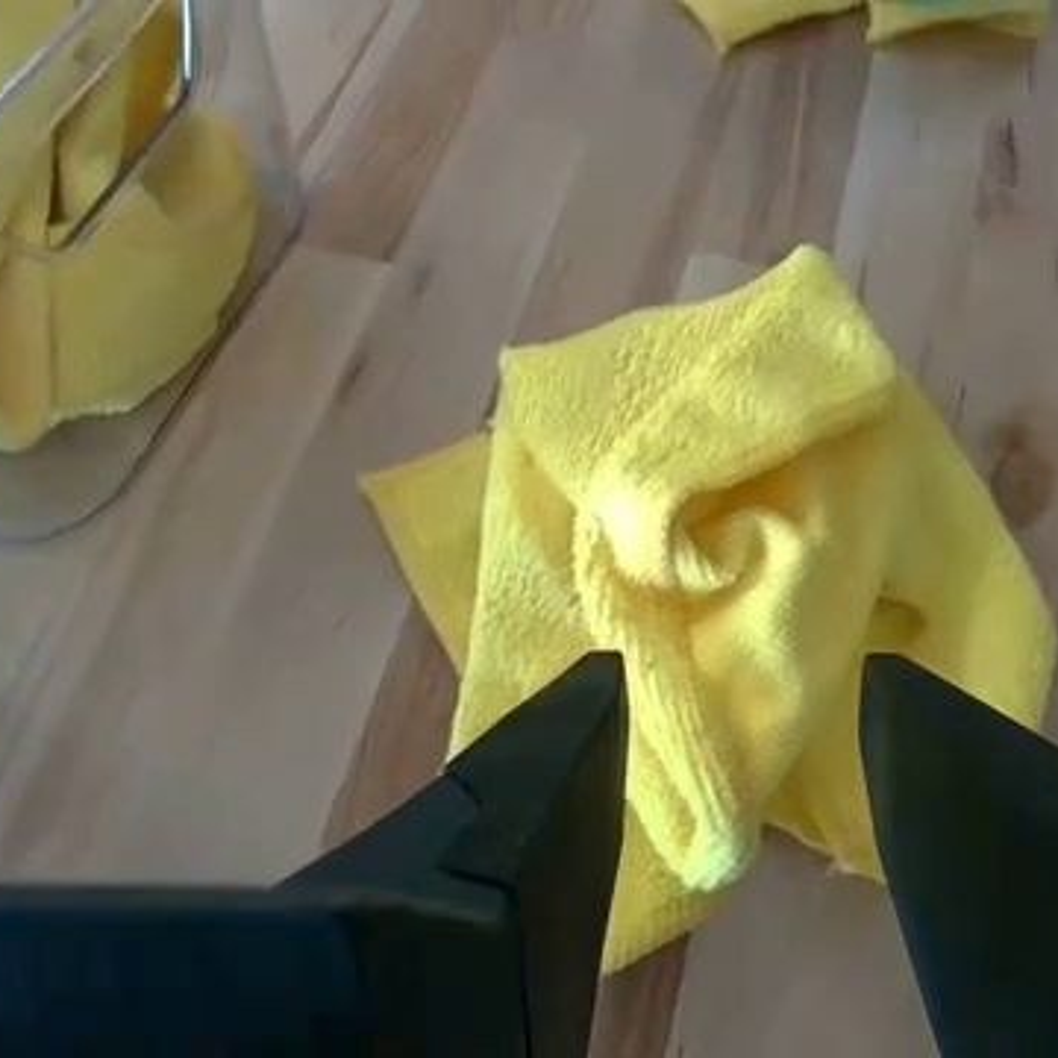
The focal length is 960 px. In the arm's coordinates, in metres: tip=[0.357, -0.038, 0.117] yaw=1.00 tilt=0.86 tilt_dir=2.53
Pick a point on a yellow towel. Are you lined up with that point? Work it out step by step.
Yellow towel: at (715, 515)
Where the gripper would land, going straight down: (709, 837)
Gap right in the image ≈ 0.002 m
Gap up in the image ≈ 0.065 m
Image right, in the arm's axes = (cos(yaw), sin(yaw)) = (cos(1.00), sin(1.00)) = (0.540, 0.841)
Image up, in the arm's axes = (-sin(yaw), cos(yaw)) = (-0.841, 0.540)
Move = gap right * image right + gap up * image up = 0.002 * (0.540, 0.841) + 0.065 * (-0.841, 0.540) = (-0.054, 0.037) m
New position = tip + move = (0.357, -0.038) + (-0.054, 0.037) = (0.303, -0.001) m
Distance to move = sqrt((-0.054)^2 + 0.037^2) = 0.065 m
Lined up (within 0.02 m)? 0.065 >= 0.02, so no
